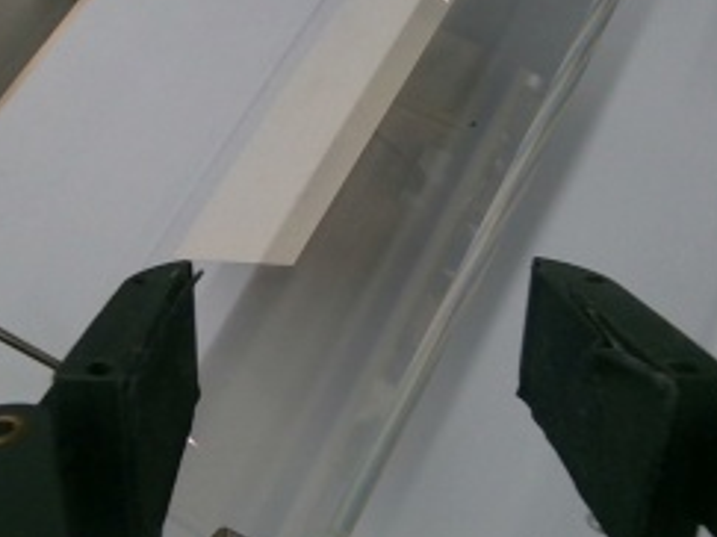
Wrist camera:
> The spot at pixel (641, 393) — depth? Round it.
7 centimetres.
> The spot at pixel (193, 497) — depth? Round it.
25 centimetres.
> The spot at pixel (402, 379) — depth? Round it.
25 centimetres.
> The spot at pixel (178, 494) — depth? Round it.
25 centimetres.
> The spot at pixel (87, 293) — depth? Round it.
33 centimetres.
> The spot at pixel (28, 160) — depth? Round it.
40 centimetres.
